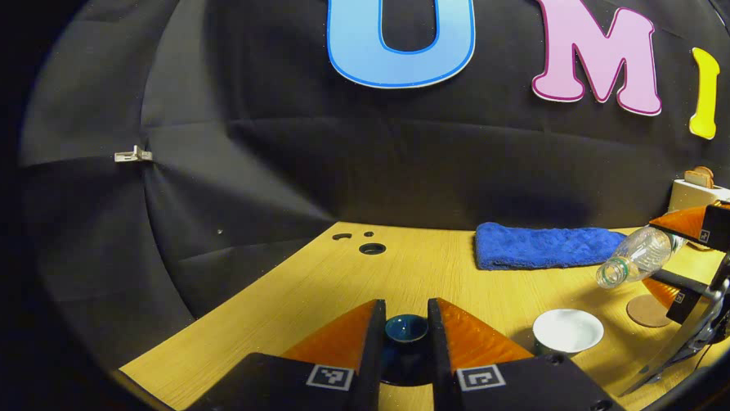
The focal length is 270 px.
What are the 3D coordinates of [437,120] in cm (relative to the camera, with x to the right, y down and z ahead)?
(13.1, -17.5, 43.6)

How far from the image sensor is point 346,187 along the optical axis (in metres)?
0.579

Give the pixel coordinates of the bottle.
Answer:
(633, 257)

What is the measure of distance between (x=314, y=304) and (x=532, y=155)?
0.471m

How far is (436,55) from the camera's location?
14.53 inches

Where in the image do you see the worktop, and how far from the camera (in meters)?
(335,283), 0.391 meters

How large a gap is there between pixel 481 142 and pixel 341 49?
33.2 centimetres

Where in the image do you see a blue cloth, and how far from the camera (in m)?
(544, 246), 0.420 m

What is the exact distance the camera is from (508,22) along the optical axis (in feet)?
0.990

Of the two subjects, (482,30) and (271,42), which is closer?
(482,30)

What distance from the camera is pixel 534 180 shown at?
0.430 meters

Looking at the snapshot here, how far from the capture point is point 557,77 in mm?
317

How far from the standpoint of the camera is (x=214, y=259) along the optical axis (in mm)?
544

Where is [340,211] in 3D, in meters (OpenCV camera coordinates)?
(-0.061, 0.018, 0.636)

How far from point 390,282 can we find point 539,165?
370 millimetres

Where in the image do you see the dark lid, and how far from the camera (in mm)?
(405,328), 124 mm

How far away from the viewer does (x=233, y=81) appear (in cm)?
47.1

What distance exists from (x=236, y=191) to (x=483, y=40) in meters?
0.633

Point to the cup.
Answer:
(569, 331)

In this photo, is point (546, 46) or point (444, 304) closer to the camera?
point (444, 304)

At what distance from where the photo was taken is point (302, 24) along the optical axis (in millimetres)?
391
